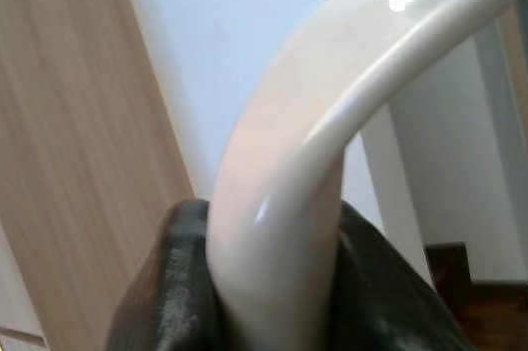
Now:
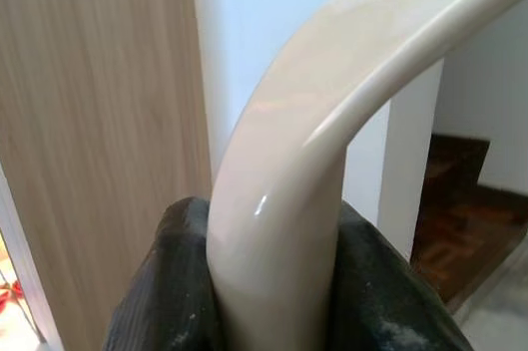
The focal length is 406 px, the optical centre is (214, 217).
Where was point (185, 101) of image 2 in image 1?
hidden
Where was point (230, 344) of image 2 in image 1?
on the gripper
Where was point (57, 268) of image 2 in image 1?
out of view
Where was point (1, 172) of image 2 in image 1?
out of view
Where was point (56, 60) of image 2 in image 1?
[105, 288]
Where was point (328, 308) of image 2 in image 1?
on the gripper
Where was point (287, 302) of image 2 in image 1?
on the gripper
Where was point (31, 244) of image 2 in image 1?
out of view
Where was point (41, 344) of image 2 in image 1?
out of view
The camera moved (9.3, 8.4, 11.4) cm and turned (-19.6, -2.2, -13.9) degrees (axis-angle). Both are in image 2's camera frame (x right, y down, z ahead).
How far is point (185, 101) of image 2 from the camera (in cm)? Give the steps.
In image 1: hidden, so can't triangulate
Estimated depth ≈ 88.9 cm
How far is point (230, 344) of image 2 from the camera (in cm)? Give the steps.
In image 1: it moves with the camera, so can't triangulate
Estimated depth ≈ 6.6 cm
